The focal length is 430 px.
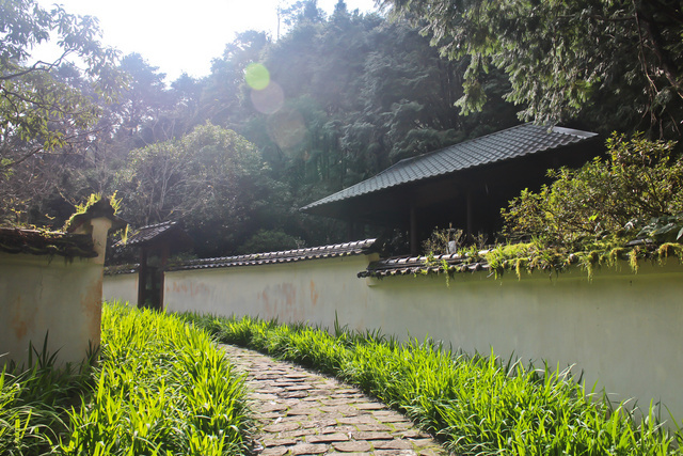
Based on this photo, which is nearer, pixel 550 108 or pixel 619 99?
pixel 550 108

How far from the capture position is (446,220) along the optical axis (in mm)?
13195

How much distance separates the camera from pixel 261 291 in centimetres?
933

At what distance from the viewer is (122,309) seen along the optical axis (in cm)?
853

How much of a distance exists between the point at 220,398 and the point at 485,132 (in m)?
16.1

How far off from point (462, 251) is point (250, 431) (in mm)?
3255

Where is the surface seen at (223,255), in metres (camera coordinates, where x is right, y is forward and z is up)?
(-4.88, 17.70, -1.15)

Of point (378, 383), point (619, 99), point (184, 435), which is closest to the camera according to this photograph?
point (184, 435)

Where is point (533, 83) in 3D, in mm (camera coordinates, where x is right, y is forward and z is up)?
(3176, 7086, 2388)

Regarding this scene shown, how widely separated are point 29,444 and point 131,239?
10.1 meters

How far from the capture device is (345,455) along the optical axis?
2992mm

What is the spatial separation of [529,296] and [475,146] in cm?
795

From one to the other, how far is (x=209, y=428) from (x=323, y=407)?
1349 mm

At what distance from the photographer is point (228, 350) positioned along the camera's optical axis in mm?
6965

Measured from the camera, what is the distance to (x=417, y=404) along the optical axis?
3725mm

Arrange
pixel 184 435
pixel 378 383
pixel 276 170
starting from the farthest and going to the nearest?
pixel 276 170 > pixel 378 383 > pixel 184 435

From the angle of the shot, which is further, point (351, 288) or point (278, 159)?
point (278, 159)

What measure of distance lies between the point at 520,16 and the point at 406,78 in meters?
13.2

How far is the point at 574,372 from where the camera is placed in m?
4.12

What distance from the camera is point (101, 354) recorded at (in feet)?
16.4

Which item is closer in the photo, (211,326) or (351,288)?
(351,288)

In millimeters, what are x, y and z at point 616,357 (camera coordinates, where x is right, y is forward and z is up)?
(2460, 3826, -1156)

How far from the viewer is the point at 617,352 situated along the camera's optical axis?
12.5 feet
